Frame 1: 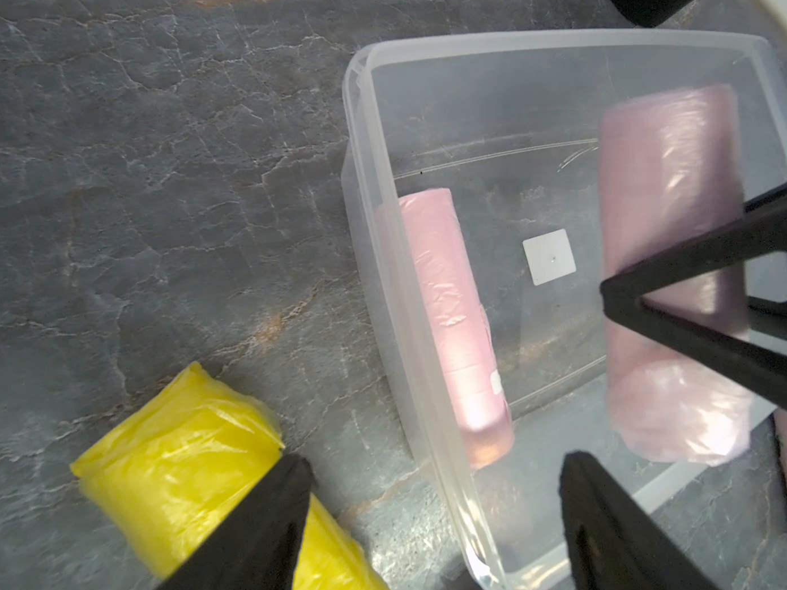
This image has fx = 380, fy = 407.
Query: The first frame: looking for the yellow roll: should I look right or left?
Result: left
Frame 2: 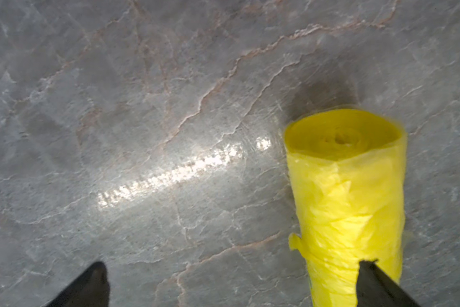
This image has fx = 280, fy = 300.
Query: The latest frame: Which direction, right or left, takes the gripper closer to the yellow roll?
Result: right
